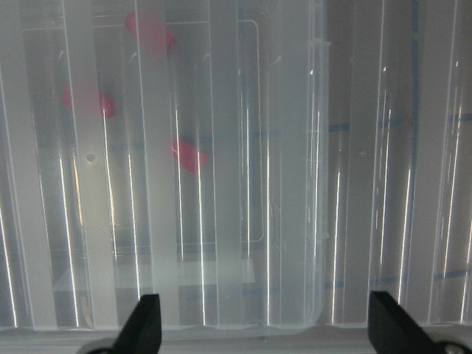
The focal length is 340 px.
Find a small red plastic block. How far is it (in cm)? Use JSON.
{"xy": [186, 153], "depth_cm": 31.3}
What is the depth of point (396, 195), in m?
0.319
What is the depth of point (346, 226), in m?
0.325
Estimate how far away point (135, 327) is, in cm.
11.7
